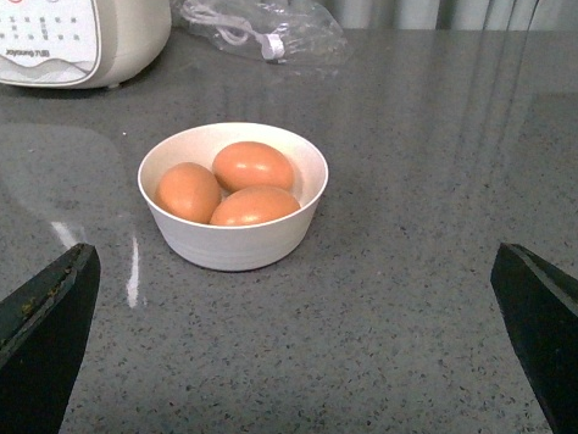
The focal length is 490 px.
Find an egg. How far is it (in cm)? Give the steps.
Pixel: (255, 204)
Opposite edges: (212, 214), (293, 196)
Apparent size = √((293 − 212)² + (214 − 196)²) = 83 px
Physical size ≈ 5.0 cm
Depth = focal length × physical size ÷ apparent size = 490 × 5.0 ÷ 83 = 29.5 cm
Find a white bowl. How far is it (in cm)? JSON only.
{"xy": [212, 246], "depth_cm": 27.4}
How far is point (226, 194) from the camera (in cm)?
33.4
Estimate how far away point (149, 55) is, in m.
0.53
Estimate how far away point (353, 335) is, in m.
0.25
